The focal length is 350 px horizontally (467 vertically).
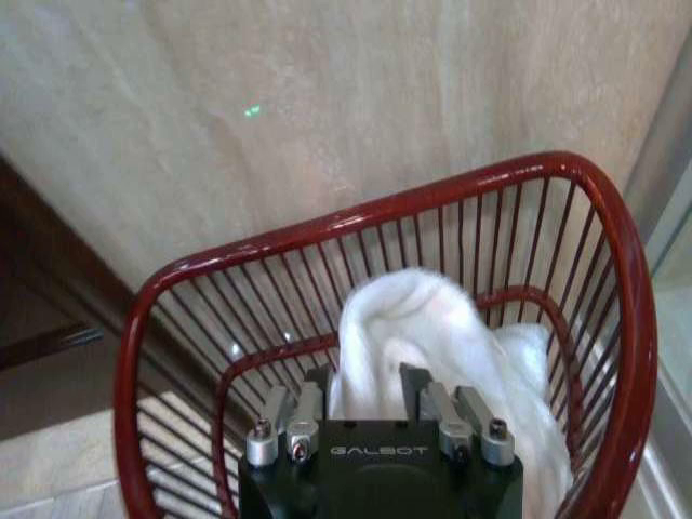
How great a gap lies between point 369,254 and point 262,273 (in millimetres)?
103

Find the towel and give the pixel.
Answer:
[416, 314]

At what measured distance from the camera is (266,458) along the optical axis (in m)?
0.120

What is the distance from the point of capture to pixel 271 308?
14.41 inches

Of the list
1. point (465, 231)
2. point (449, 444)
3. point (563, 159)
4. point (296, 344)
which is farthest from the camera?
point (296, 344)

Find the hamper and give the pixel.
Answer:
[358, 222]

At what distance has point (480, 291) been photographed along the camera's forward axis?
379 mm

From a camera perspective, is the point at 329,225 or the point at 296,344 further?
the point at 296,344

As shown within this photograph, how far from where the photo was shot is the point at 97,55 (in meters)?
0.223

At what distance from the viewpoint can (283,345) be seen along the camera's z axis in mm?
400

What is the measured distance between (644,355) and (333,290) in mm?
241

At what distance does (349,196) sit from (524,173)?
0.458ft

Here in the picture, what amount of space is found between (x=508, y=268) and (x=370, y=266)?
140 millimetres

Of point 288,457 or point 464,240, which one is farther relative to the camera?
point 464,240

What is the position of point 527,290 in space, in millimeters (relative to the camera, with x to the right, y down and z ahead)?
(183, 22, 367)

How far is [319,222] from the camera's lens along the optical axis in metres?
0.296

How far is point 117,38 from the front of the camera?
21.8 centimetres

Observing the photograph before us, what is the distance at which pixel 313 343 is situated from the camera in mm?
397

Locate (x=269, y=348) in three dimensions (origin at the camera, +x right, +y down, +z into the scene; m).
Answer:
(-0.093, 0.074, 0.401)
